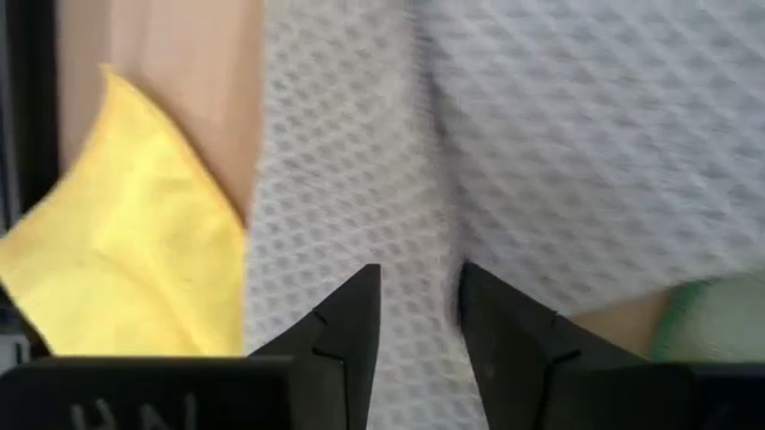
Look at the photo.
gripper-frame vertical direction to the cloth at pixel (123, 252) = Down
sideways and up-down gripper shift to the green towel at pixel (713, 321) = Right by 83 mm; down by 9 mm
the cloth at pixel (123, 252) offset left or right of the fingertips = Left by 137 mm
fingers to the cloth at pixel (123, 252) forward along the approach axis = 72 mm
